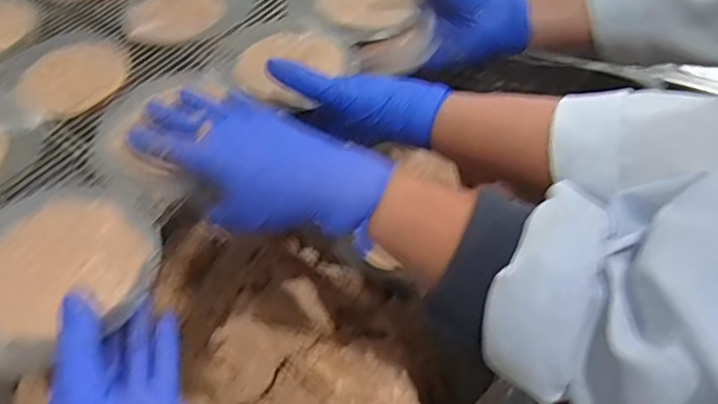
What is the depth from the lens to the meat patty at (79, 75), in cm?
46.1
